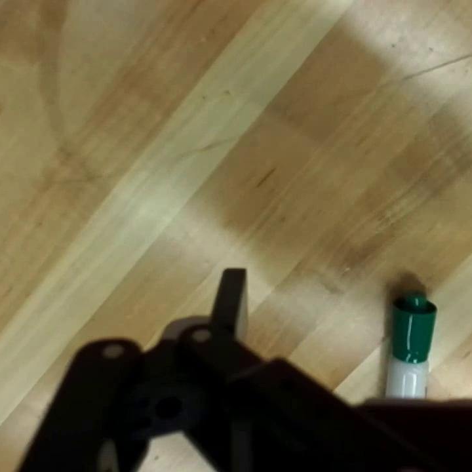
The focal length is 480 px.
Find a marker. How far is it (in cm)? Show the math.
Location: (415, 310)
Opposite edges: (392, 344), (430, 347)
Size in pixels = √((430 − 392)² + (347 − 344)²) = 38 px
Actual size ≈ 1.6 cm
Depth = focal length × actual size / size in pixels = 480 × 1.6 / 38 = 20.2 cm
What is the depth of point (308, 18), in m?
0.19
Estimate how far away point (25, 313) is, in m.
0.21
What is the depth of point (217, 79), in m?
0.19
